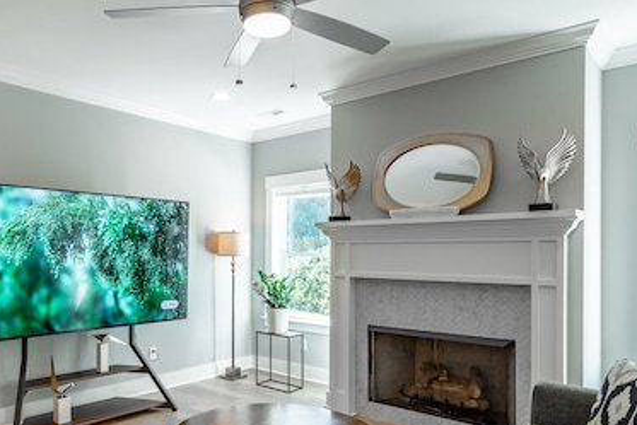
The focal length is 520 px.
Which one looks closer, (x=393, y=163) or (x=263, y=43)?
(x=263, y=43)

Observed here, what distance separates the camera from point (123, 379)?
4.21m

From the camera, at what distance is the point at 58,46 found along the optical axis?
3216 mm

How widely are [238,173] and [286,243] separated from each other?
909 mm

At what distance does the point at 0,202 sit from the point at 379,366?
2.99 metres

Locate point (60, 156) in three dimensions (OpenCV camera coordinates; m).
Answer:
(-2.05, -0.45, 3.89)

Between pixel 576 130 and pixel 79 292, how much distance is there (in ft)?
11.2

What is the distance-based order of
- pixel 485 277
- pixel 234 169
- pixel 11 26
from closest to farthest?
pixel 11 26
pixel 485 277
pixel 234 169

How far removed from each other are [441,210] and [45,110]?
3026 millimetres

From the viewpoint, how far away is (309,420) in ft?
8.21

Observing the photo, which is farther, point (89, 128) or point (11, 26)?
point (89, 128)

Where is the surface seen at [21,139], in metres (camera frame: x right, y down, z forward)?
(-2.22, -0.55, 3.64)

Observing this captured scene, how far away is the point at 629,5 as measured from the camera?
3.13 m

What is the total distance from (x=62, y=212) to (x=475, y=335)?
2997 millimetres

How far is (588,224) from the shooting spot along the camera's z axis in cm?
341

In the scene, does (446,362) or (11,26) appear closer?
(11,26)

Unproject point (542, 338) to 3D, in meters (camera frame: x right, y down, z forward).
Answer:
(1.34, 0.79, 3.34)

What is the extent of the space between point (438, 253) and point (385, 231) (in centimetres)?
42

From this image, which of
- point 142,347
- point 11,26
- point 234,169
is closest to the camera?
point 11,26

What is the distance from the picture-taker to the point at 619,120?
3723mm

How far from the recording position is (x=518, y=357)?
3.49 m

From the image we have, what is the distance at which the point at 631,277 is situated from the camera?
11.8ft

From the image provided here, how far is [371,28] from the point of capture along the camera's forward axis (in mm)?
3234
